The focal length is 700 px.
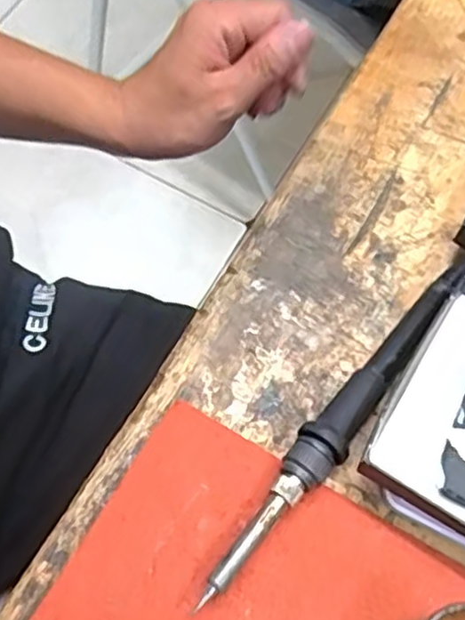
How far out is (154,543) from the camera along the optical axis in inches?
10.76

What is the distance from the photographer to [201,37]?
406mm

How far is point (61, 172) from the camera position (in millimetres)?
1139

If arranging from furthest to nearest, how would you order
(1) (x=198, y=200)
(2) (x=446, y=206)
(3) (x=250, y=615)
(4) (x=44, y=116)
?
(1) (x=198, y=200) → (4) (x=44, y=116) → (2) (x=446, y=206) → (3) (x=250, y=615)

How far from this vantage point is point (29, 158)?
44.51 inches

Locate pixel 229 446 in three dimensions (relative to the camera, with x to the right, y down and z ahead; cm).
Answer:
(-0.1, 5.8, 29.1)

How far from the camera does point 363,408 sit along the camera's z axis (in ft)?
0.939

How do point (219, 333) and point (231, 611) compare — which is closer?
point (231, 611)

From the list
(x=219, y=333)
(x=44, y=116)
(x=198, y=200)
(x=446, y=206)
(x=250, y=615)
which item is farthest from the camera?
(x=198, y=200)

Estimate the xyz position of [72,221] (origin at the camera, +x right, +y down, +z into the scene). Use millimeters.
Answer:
(-248, -134, 1122)

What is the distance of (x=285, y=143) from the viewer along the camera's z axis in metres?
1.178

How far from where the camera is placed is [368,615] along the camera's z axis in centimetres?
26.4

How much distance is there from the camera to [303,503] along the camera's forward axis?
28.3cm

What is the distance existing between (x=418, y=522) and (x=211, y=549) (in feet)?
0.287

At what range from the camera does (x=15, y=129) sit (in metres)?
0.446

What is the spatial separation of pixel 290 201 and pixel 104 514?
0.173 m

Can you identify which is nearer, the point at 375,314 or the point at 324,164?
the point at 375,314

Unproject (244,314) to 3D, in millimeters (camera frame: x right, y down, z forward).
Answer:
(6, 3, 323)

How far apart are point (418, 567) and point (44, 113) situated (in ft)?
1.078

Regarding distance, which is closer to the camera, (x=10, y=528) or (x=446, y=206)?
(x=446, y=206)

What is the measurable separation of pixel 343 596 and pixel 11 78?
0.339m

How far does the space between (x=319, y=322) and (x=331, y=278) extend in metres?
0.023

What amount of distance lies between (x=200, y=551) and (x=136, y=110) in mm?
261
